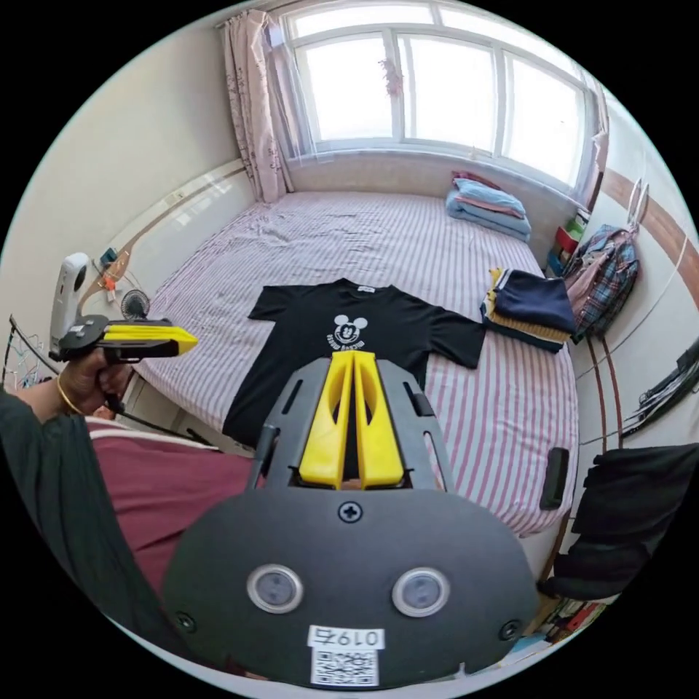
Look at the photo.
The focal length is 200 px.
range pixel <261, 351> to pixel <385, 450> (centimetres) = 72.5
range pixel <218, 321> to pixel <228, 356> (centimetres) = 22.8
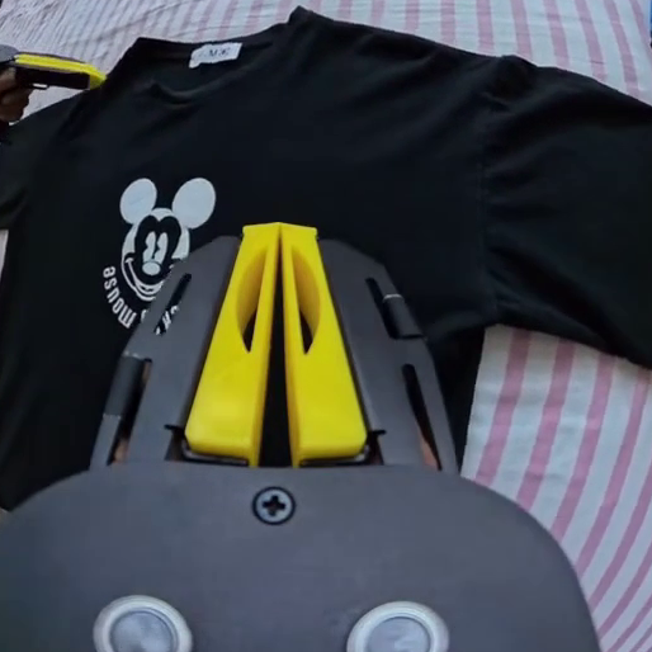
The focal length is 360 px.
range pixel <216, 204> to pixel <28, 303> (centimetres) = 29.7
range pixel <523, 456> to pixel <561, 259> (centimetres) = 13.5
